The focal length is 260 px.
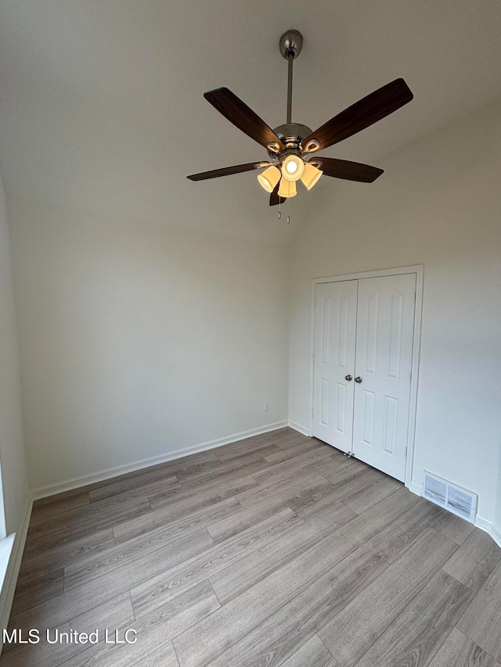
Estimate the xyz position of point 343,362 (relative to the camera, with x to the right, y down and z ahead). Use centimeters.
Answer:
(108, 34, 304)

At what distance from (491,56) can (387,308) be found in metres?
1.72

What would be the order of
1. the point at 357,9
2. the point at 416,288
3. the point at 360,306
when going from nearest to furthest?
the point at 357,9 → the point at 416,288 → the point at 360,306

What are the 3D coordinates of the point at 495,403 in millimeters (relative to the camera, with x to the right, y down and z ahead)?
(1803, 513, 1919)

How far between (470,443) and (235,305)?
8.59ft

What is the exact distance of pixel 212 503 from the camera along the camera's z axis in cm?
229

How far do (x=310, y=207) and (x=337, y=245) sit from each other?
2.27ft

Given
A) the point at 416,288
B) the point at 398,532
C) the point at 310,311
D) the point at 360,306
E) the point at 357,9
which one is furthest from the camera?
the point at 310,311

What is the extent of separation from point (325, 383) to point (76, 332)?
2799 millimetres

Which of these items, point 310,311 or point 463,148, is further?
point 310,311

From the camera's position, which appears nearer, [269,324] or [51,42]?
[51,42]

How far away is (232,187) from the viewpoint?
8.80ft

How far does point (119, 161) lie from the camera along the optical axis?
216 centimetres

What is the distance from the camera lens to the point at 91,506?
7.51 feet

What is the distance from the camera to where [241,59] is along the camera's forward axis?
1.50m

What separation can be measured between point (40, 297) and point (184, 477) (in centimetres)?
218

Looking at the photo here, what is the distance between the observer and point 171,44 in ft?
4.58

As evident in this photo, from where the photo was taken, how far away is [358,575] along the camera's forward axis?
5.39 feet

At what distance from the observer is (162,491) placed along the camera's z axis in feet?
8.10

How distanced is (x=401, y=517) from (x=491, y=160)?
2797 mm

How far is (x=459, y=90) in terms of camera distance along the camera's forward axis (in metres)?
1.74

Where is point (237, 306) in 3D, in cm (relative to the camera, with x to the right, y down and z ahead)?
(-17, -34, 334)

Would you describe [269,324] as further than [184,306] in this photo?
Yes
